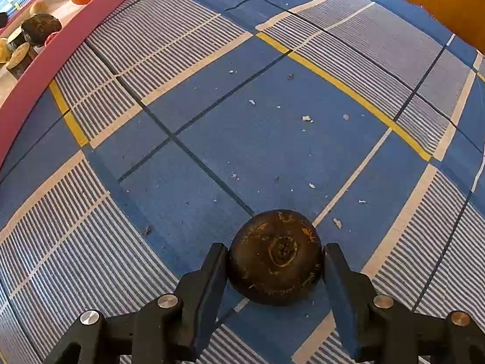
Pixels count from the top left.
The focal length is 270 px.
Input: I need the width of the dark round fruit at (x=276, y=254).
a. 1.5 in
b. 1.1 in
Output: a
